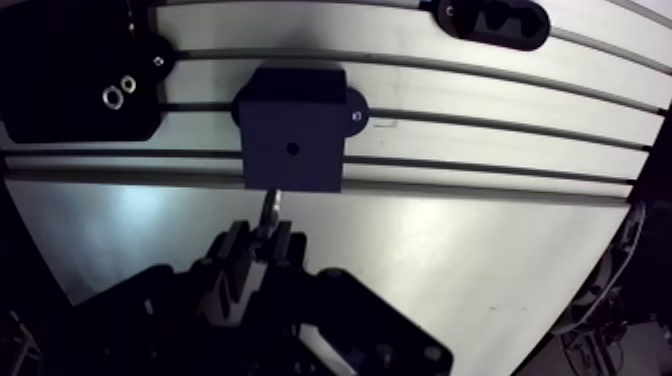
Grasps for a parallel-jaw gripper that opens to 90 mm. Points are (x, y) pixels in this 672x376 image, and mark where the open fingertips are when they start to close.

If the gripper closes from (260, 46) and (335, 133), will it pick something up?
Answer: No

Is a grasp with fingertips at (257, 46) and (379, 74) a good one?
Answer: No

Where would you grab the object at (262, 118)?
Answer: [[242, 75], [356, 109]]

